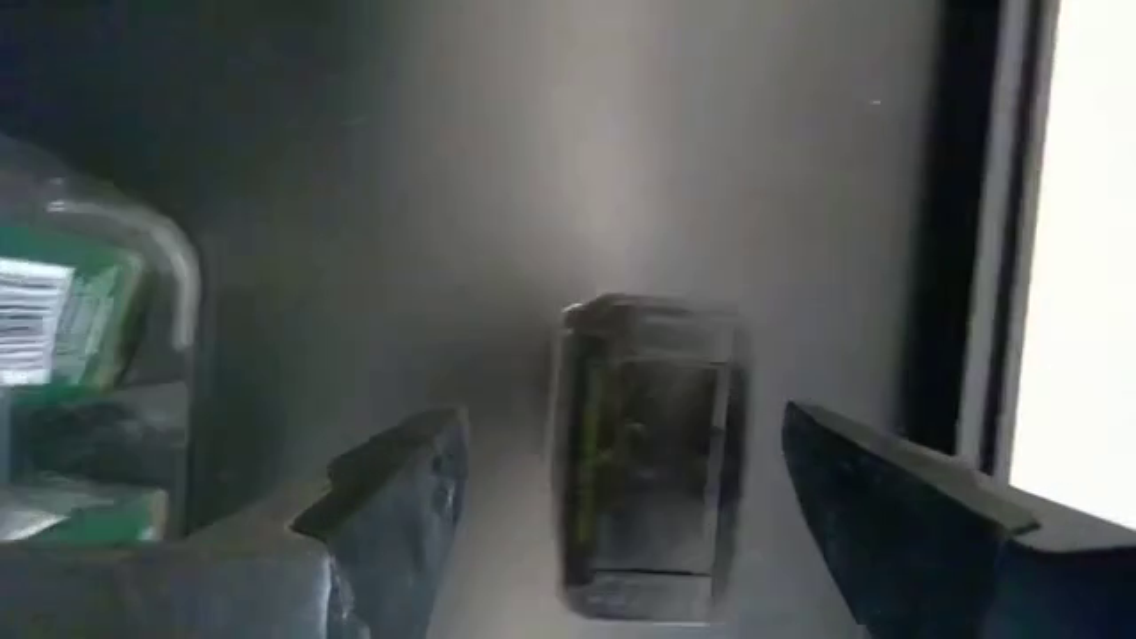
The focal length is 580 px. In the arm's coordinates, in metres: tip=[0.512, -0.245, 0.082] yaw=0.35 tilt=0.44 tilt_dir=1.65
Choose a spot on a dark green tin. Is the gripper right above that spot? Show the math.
Dark green tin: at (646, 451)
Spot straight below the gripper: (627, 419)
Error right in the image ≈ 0.002 m
Error up in the image ≈ -0.005 m
Image right, in the arm's axes = (cos(yaw), sin(yaw)) = (cos(0.35), sin(0.35)) = (0.939, 0.343)
Image up, in the arm's axes = (-sin(yaw), cos(yaw)) = (-0.343, 0.939)
Move = error right × image right + error up × image up = 0.002 × (0.939, 0.343) + (-0.005) × (-0.343, 0.939) = (0.004, -0.004) m
New position = tip + move = (0.512, -0.245) + (0.004, -0.004) = (0.516, -0.249) m
Length of the move = √(0.004² + (-0.004)²) = 0.006 m
Lined up (within 0.02 m)? 0.006 < 0.02, so yes
